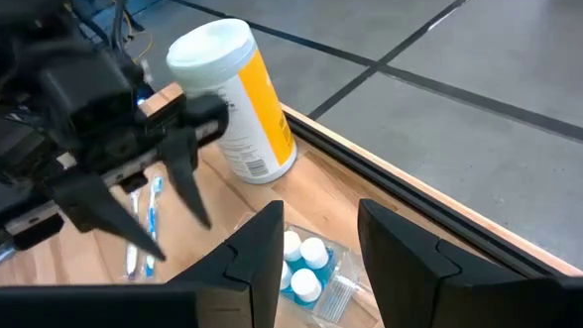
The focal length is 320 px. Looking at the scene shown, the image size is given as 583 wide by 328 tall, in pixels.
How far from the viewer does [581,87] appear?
1.473m

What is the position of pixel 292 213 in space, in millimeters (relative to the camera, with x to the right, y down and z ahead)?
(2, 68, 444)

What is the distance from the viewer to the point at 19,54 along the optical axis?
8.44 inches

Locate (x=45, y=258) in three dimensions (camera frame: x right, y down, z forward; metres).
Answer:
(-0.400, 0.153, 0.525)

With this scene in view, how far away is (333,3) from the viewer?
2764 mm

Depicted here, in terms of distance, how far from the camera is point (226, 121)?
295mm

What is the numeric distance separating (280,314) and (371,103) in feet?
5.218

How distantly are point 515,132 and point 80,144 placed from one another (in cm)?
166.2

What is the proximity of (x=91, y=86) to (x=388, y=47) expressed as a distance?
7.146 feet

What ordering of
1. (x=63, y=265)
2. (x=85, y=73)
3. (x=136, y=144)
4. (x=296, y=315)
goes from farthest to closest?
(x=63, y=265)
(x=296, y=315)
(x=136, y=144)
(x=85, y=73)

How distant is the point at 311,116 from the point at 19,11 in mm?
1709

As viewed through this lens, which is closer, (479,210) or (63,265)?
(63,265)

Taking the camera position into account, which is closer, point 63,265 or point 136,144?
point 136,144

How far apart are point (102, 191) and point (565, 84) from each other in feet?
6.488

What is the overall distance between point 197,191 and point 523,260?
31.2cm

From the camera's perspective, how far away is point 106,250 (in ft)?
1.634

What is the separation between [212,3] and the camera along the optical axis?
3636 mm

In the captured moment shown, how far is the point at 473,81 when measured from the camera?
169.3cm

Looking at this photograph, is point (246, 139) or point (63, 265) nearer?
point (246, 139)

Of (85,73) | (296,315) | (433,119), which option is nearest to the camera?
(85,73)

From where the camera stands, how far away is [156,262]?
0.458m

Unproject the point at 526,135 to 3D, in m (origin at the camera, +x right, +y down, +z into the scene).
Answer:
(1.036, -0.126, 1.391)

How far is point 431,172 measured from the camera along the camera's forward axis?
1403 millimetres
